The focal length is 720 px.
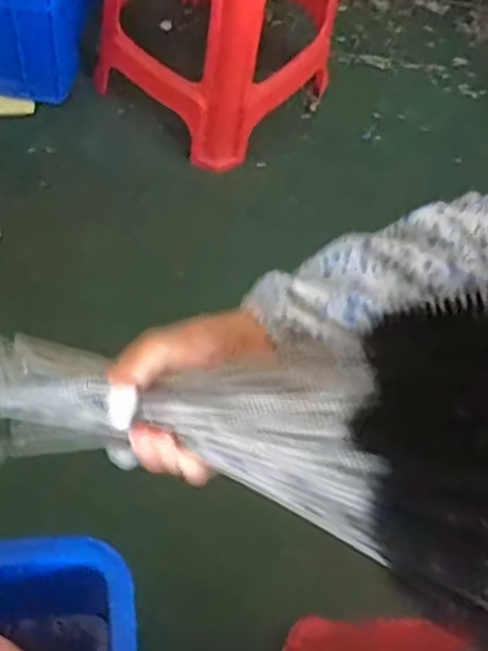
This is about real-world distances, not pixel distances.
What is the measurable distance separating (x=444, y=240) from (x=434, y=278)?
0.026 m

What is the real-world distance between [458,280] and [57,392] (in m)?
0.226

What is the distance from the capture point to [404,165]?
141.1cm

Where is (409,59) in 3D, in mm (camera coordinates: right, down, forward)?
(312, -515, 1538)

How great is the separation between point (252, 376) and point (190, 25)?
1307 millimetres

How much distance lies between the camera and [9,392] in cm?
42.0

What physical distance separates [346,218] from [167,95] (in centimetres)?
38.1

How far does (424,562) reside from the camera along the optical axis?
0.969 ft

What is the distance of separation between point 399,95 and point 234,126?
347 mm

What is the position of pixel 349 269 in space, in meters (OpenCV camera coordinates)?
(0.053, -0.028, 0.400)

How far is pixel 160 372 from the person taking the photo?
395 mm

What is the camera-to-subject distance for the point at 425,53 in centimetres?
155.1

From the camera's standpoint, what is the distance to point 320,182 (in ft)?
4.487

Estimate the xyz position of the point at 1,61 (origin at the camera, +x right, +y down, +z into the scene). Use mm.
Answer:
(-450, -478, 1321)

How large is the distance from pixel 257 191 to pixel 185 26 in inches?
17.10

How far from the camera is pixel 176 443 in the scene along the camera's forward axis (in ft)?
1.241

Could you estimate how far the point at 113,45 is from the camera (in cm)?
125.2

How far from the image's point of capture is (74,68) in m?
1.311
